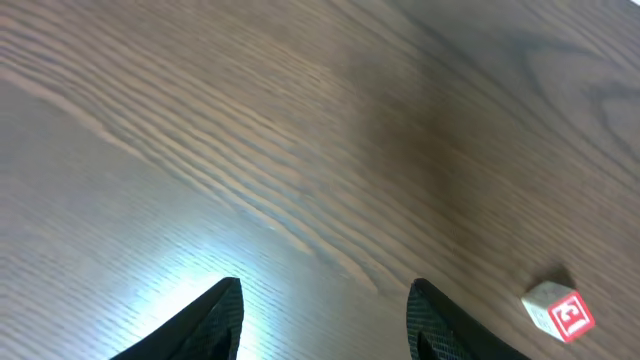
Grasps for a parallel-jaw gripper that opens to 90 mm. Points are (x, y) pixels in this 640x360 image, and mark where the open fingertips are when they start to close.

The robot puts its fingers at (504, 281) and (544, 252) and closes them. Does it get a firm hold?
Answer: No

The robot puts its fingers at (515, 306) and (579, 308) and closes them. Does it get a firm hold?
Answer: Yes

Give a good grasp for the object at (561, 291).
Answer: [[527, 277], [553, 346]]

